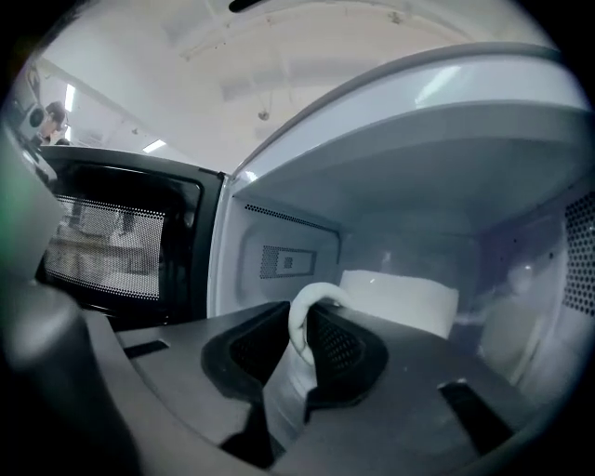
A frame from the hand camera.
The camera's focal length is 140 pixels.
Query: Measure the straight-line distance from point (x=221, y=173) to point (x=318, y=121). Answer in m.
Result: 0.144 m.
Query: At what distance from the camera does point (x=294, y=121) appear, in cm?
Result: 7.6 cm.
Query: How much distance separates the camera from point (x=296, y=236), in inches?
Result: 9.8 in.
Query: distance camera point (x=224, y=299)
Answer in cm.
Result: 15.4 cm.
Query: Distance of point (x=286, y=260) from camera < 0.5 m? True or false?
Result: True.
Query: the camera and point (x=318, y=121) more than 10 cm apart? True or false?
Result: False.
